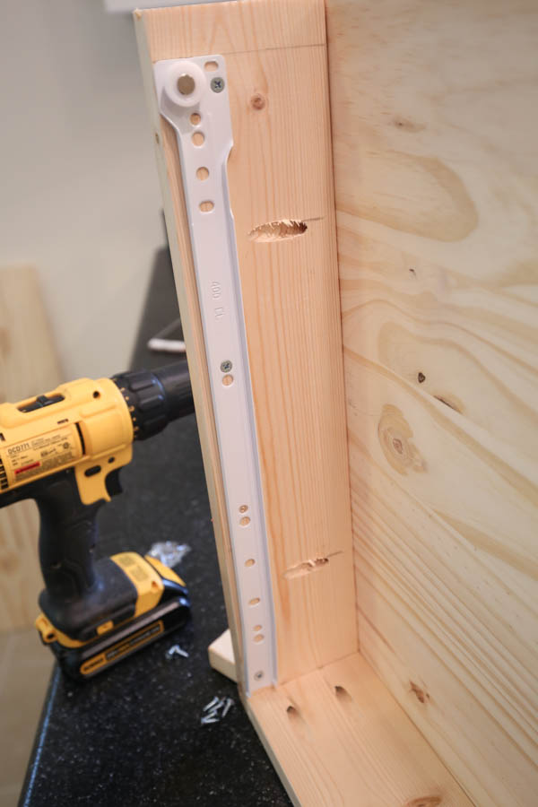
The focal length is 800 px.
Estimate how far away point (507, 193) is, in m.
0.352
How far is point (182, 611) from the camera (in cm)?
63.0
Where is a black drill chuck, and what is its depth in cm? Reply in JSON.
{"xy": [156, 397], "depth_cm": 60.0}
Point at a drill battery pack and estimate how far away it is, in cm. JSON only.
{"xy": [115, 615], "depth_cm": 61.2}
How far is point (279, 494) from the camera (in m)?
0.494
